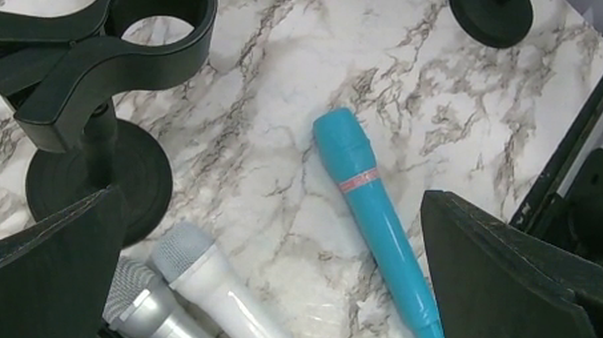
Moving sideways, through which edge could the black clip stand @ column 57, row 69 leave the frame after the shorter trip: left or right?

left

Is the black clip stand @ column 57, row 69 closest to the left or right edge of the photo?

left

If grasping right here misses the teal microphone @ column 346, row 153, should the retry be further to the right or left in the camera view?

right

